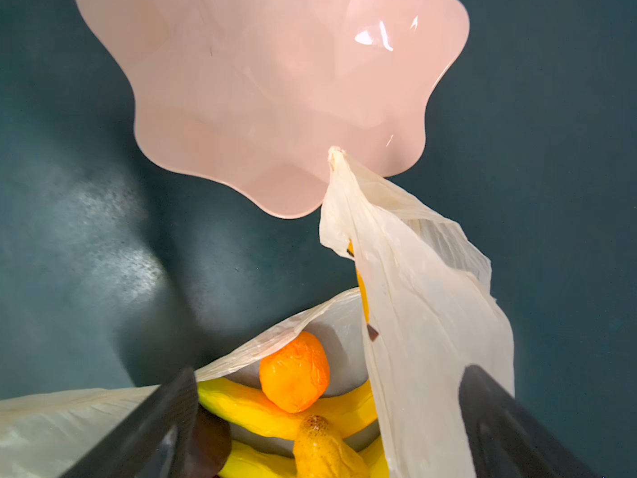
Query: Are the parallel jaws to the right of the orange located at [294, 370]?
A) No
B) Yes
Result: B
Query: Must the pink bowl located at [282, 55] travel right to line up horizontally with the gripper, which stays where it is?
A) Yes
B) No
Result: A
Query: Do the gripper's fingertips sit more than 20 in away from the banana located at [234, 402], measured in a straight line?
A) No
B) Yes
Result: A
